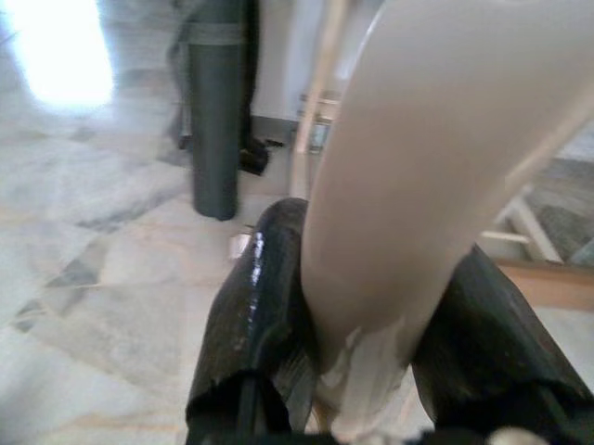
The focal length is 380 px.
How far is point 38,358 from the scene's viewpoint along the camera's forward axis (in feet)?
2.438

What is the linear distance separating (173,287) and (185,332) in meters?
0.119

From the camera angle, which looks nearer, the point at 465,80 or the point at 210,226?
the point at 465,80

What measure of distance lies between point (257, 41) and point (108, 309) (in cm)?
73.1

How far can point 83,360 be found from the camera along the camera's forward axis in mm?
752

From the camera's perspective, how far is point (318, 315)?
0.206 ft

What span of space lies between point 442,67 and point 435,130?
10 millimetres

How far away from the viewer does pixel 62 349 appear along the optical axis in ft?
2.501

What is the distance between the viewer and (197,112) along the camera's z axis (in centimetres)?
86.6

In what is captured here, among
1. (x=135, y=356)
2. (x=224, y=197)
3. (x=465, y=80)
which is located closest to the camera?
(x=465, y=80)

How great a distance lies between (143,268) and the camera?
0.915m

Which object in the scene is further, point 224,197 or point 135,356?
point 224,197

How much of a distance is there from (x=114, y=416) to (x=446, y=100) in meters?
0.823

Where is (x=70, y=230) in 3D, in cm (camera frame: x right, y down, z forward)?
(-58.2, 3.2, 95.7)

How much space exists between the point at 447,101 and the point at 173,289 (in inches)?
35.66

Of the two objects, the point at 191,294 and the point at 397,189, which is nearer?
the point at 397,189

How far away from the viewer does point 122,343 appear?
0.787 metres

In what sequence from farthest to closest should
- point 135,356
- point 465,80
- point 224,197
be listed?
point 224,197
point 135,356
point 465,80

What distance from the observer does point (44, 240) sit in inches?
36.39

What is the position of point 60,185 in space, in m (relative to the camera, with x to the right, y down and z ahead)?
(-0.670, -0.090, 1.058)

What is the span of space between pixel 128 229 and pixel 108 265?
4.74 inches

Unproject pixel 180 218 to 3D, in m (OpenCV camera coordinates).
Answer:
(-0.326, 0.001, 1.045)

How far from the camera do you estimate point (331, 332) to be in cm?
6.3
